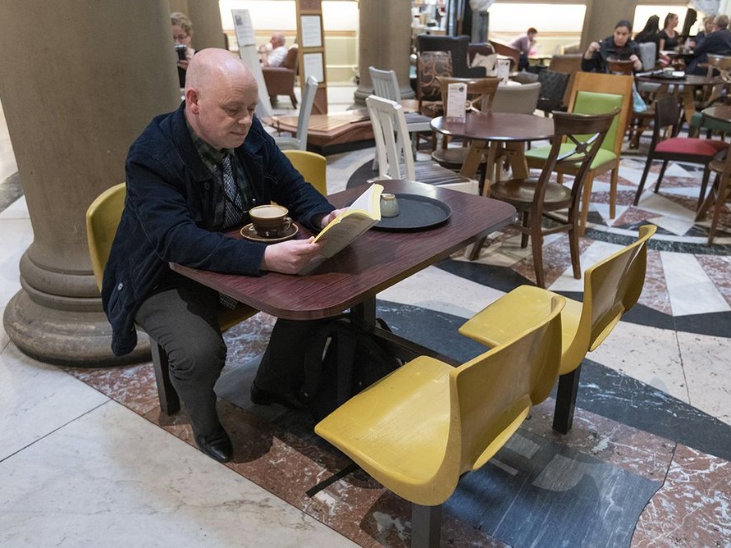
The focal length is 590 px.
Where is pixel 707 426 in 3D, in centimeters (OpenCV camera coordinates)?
(129, 58, 226)

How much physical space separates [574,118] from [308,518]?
2.36 meters

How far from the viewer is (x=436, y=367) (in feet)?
5.75

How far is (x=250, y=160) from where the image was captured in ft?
6.41

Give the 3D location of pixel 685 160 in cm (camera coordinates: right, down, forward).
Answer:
(246, -88, 459)

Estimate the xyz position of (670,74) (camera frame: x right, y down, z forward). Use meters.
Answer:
(3.33, -2.18, 6.50)

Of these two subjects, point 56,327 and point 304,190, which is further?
point 56,327

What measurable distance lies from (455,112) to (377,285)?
2.82 meters

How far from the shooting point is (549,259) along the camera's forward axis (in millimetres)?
3804

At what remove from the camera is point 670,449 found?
212 cm

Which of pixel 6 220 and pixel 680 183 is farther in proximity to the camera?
pixel 680 183

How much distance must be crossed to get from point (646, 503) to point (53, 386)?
7.40 feet

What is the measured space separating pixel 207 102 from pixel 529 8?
1346 centimetres

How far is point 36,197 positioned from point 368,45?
627 cm

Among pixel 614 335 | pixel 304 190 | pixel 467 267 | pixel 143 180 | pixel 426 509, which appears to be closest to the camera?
pixel 426 509

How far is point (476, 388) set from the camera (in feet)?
3.87

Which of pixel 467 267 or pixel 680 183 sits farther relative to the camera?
pixel 680 183

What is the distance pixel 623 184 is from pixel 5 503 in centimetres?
518

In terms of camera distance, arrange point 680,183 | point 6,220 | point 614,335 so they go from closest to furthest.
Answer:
1. point 614,335
2. point 6,220
3. point 680,183

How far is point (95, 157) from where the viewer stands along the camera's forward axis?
238cm

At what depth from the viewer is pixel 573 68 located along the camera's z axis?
27.5 feet

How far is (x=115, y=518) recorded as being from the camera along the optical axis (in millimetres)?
1807

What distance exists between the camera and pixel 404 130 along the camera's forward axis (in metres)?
3.35
